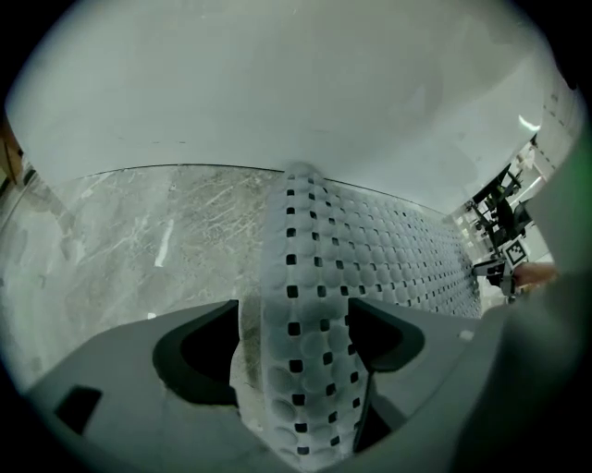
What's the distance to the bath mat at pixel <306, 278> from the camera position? approximately 123 mm
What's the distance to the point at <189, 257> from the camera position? approximately 111 mm
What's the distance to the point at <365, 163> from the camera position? approximately 203 mm
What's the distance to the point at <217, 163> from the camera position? approximately 171 mm
